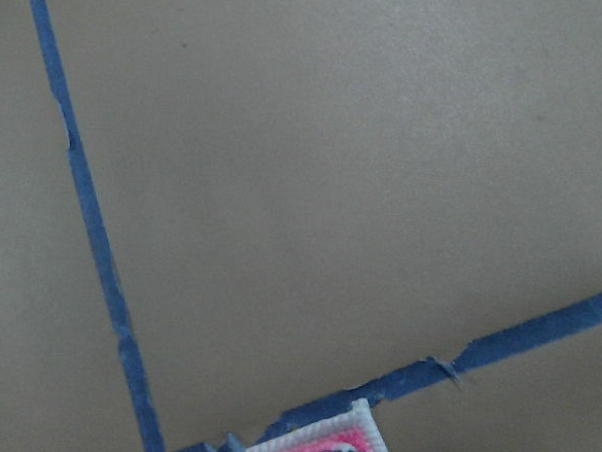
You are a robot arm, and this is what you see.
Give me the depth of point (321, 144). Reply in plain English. Depth: 217 mm.
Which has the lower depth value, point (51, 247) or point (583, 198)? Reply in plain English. I'd say point (583, 198).
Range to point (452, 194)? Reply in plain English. 197 mm.
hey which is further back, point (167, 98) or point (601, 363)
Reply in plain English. Point (167, 98) is farther.
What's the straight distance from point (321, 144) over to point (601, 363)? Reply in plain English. Roughly 140 mm in a straight line.
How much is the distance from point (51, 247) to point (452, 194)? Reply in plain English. Around 198 mm.
